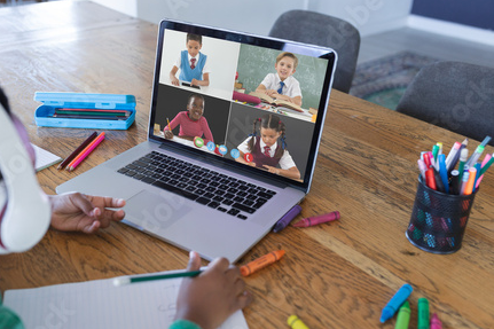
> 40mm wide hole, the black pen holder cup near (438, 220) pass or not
no
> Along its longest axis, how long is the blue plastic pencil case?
178mm
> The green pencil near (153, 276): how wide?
7mm
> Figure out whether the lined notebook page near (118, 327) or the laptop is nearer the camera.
the lined notebook page
